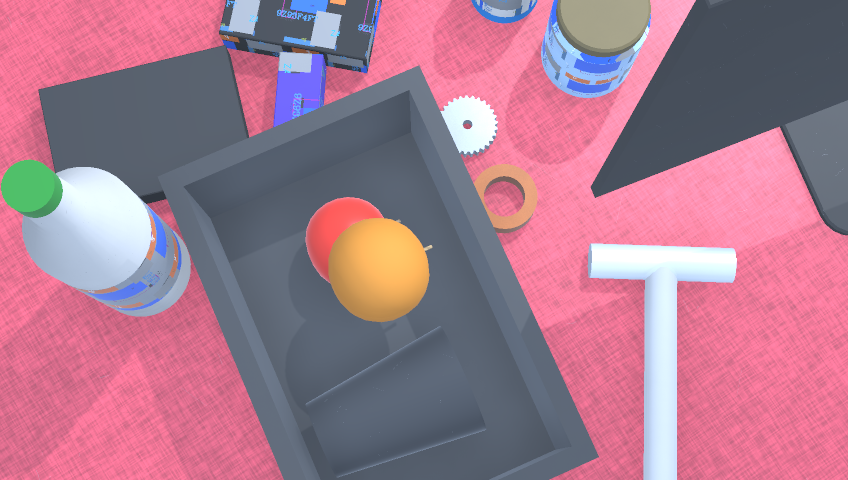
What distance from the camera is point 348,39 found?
102.9cm

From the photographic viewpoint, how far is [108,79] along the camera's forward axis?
1034 mm

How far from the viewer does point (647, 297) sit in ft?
3.320

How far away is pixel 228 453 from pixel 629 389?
1.021 feet

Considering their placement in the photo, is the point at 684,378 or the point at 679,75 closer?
the point at 679,75

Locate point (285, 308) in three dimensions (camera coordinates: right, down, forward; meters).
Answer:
(-0.107, 0.053, 1.027)

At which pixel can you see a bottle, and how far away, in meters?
[98,237], 0.819 meters

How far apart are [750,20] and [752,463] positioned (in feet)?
1.706

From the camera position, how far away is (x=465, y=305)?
1027 mm

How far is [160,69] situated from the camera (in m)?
1.035

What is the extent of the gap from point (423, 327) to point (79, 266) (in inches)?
11.58

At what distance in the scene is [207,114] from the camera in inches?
40.50

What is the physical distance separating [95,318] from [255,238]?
138 mm

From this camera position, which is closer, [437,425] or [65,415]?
[437,425]

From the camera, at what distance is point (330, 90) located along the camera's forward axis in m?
1.061

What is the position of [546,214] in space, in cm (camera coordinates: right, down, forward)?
(9.6, -2.0, 104.3)

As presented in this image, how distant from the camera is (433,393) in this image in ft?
3.070

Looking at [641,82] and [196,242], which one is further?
[641,82]
